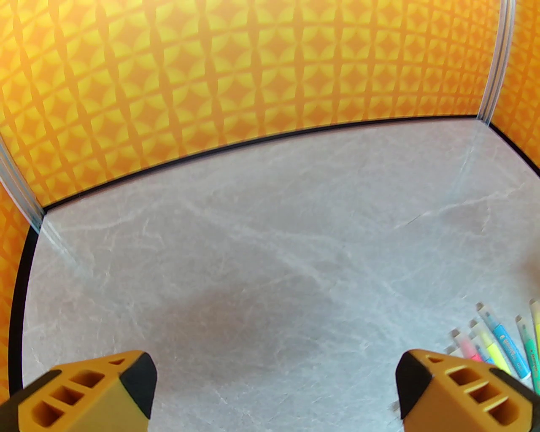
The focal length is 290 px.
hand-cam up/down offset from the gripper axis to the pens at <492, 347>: Down by 14.7 cm.
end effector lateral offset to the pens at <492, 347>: Right by 27.3 cm.
